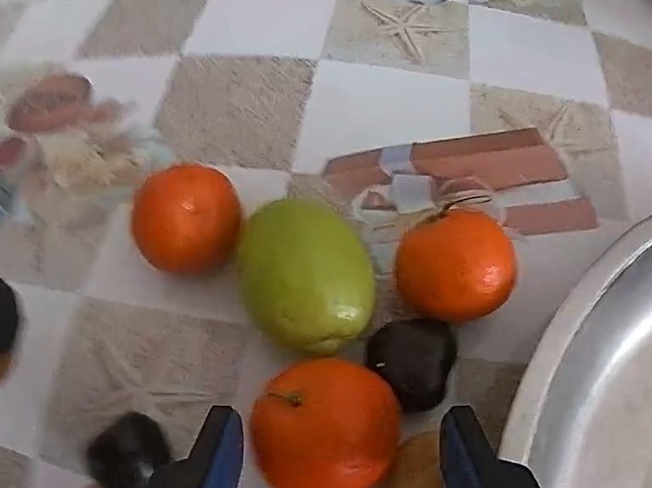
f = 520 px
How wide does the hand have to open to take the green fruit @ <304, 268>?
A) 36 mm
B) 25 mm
A
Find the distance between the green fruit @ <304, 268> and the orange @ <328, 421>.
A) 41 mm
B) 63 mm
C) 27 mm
A
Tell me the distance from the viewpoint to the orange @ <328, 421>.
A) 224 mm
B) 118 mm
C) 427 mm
B
